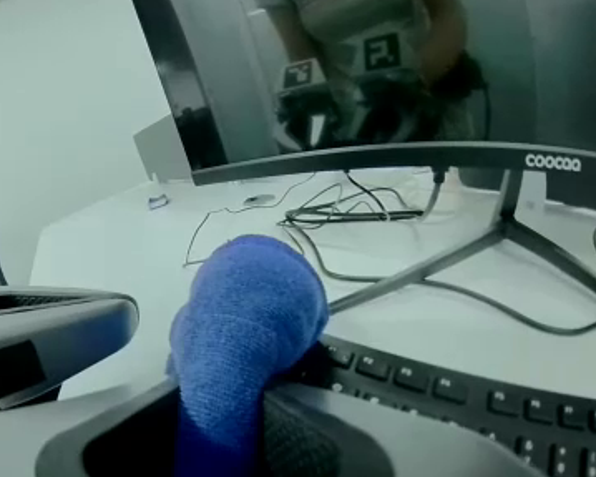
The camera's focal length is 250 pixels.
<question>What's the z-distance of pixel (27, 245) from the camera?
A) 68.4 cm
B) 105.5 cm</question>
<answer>B</answer>
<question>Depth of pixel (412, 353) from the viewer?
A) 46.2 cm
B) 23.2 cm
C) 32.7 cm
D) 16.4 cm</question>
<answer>D</answer>
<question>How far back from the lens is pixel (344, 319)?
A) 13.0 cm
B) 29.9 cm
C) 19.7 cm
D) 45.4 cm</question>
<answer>C</answer>
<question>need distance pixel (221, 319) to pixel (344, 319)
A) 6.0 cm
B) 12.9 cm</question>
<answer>B</answer>
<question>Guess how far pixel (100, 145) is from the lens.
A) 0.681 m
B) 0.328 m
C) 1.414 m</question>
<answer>C</answer>
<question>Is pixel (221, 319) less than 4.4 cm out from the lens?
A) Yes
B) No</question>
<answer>B</answer>
